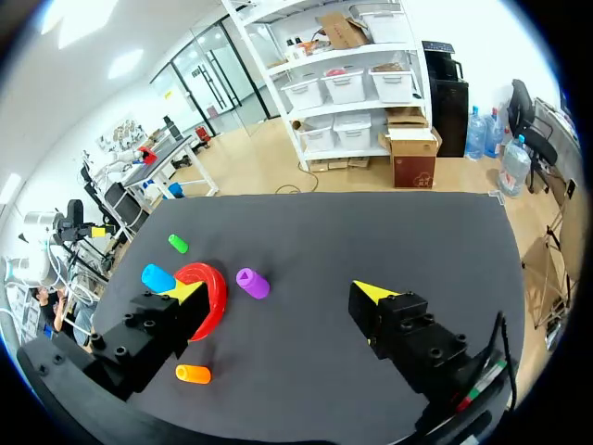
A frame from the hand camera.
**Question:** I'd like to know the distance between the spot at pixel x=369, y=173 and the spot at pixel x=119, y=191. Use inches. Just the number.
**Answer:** 99.3

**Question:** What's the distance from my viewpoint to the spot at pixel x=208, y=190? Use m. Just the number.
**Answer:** 2.299

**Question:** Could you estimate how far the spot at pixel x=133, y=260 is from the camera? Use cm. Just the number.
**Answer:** 55.2

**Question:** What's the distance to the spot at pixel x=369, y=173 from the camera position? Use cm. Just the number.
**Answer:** 148.4

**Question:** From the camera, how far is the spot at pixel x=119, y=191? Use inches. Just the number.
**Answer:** 61.7

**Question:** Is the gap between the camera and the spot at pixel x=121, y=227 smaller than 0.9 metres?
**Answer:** no

